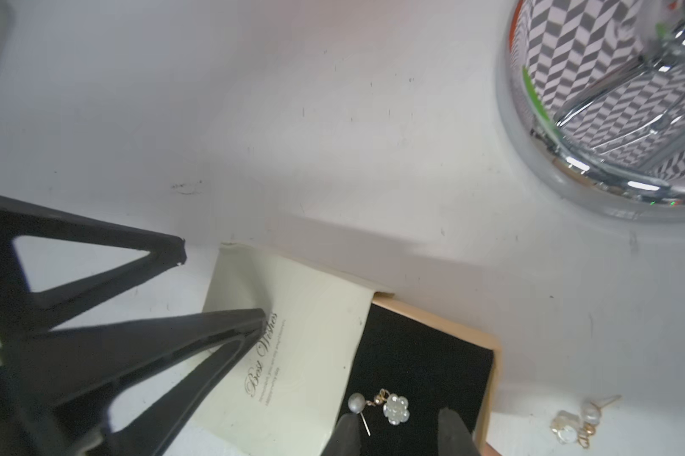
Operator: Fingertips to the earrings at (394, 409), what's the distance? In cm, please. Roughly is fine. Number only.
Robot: 3
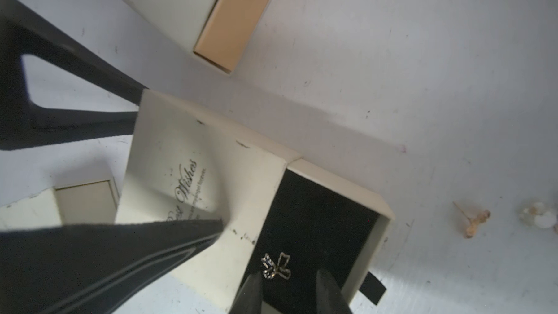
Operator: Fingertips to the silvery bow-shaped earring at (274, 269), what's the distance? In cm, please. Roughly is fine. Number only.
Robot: 3
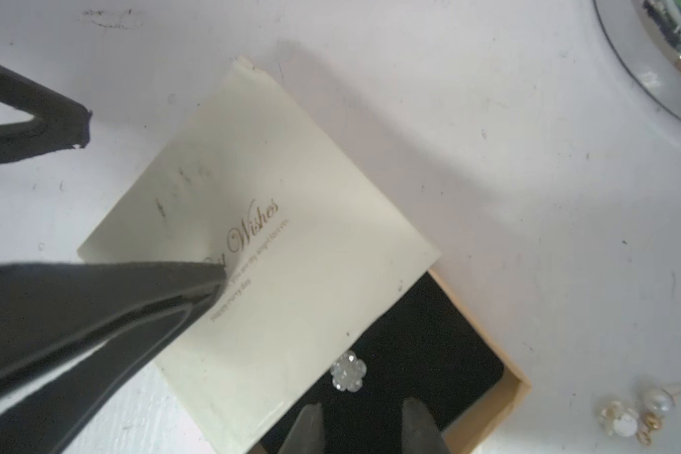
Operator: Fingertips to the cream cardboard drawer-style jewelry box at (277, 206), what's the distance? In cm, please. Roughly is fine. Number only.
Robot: 6
